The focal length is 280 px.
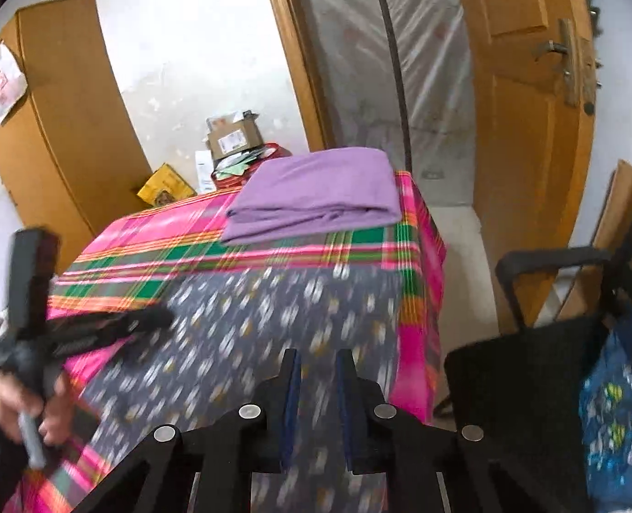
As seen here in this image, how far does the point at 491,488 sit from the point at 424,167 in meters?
1.643

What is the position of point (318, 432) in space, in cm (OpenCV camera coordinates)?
(0.1, 8.3, 11.5)

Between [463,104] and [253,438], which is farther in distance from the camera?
[463,104]

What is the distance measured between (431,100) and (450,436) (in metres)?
1.549

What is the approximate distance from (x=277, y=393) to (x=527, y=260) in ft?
1.581

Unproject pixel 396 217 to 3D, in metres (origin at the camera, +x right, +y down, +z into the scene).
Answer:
(0.090, -0.044, 0.305)

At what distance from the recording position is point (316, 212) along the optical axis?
1.074 feet

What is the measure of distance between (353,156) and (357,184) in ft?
0.258

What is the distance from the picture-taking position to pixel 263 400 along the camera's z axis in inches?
3.31

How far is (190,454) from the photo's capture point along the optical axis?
0.194 feet

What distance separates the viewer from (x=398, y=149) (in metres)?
1.438

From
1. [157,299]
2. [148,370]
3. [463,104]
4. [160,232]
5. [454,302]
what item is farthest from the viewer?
[463,104]

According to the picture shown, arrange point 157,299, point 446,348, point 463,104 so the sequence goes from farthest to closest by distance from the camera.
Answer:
point 463,104, point 446,348, point 157,299

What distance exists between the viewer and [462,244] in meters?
1.287

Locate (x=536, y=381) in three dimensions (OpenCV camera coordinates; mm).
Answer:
(400, 215, 356)

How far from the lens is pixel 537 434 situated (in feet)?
0.935

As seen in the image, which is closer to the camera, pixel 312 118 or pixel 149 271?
pixel 149 271

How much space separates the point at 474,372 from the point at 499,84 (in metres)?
0.964

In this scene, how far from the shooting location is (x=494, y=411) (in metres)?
0.349

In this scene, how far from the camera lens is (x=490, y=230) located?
1107 mm

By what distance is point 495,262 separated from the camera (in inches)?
39.93

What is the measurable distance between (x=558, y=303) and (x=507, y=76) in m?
0.847

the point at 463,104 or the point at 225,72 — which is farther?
the point at 463,104
